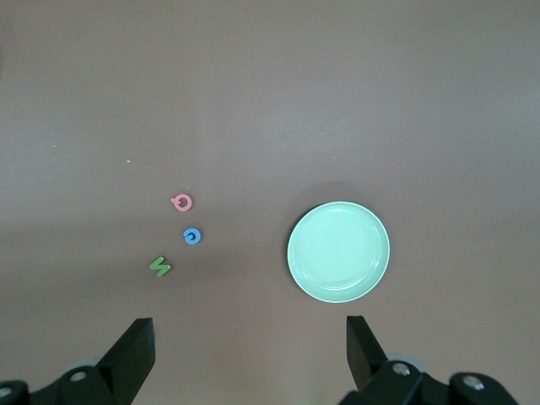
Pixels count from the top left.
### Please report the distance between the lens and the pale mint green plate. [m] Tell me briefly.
Estimated at 0.64 meters.

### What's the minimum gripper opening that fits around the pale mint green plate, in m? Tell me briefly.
The pale mint green plate: about 0.20 meters.

